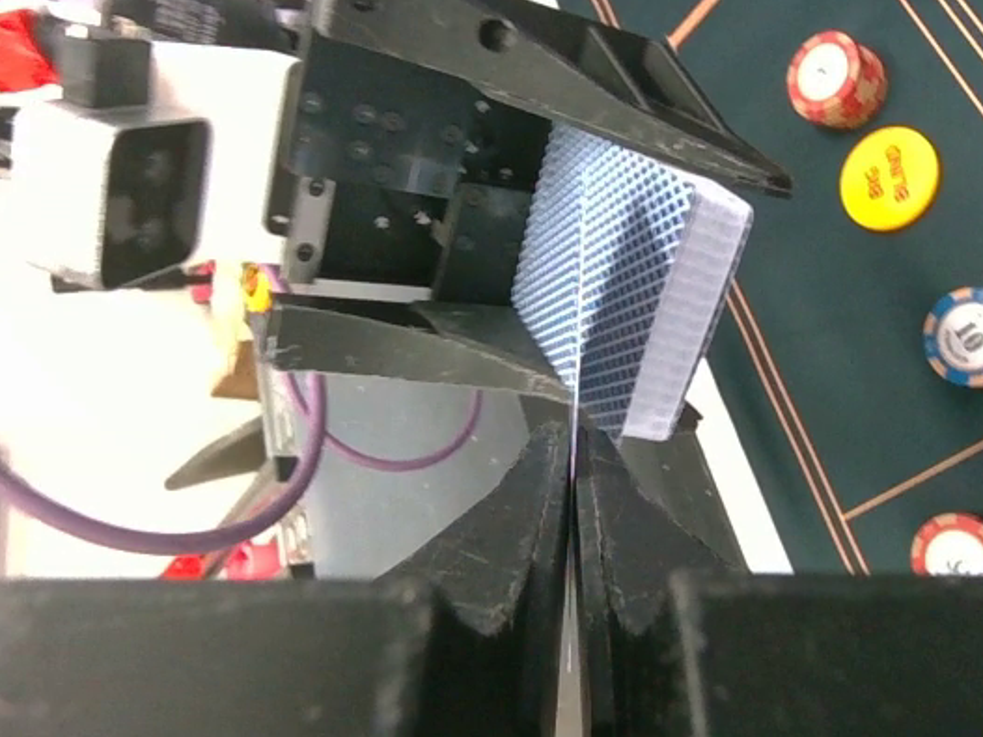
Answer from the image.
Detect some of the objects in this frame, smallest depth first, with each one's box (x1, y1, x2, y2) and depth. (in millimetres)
yellow big blind button: [839, 127, 940, 231], 383 mm
red poker chip: [787, 30, 888, 129], 391 mm

